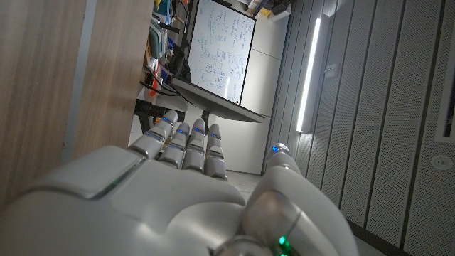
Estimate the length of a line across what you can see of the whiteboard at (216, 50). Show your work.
Physical size ≈ 76.3 cm
Edge pixels: (190, 45), (248, 56)
Size in the image = √((248 − 190)² + (56 − 45)²) = 59 px
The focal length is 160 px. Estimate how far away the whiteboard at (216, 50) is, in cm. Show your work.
Depth = focal length × physical size ÷ size in the image = 160 × 76.3 ÷ 59 = 206.9 cm
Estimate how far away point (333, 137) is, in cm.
152.0
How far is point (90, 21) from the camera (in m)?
0.19
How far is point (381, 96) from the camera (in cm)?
122.5
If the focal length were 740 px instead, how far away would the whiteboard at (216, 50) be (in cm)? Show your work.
Depth = focal length × physical size ÷ size in the image = 740 × 76.3 ÷ 59 = 957.0 cm
